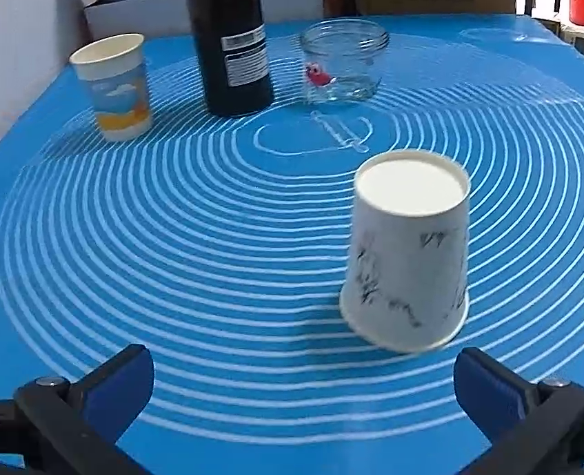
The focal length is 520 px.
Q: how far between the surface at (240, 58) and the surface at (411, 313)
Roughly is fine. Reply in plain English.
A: Best guess: 29 centimeters.
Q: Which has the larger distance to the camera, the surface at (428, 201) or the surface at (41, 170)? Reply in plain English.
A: The more distant is the surface at (41, 170).
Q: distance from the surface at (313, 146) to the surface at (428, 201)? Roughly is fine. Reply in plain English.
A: Roughly 21 centimeters in a straight line.
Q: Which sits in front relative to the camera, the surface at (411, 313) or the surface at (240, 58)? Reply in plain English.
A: The surface at (411, 313), I think.
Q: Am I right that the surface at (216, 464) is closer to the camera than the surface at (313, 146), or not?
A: Yes.
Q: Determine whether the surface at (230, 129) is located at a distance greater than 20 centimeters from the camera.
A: Yes.
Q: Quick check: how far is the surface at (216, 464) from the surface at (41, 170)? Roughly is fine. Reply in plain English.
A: About 34 centimeters.
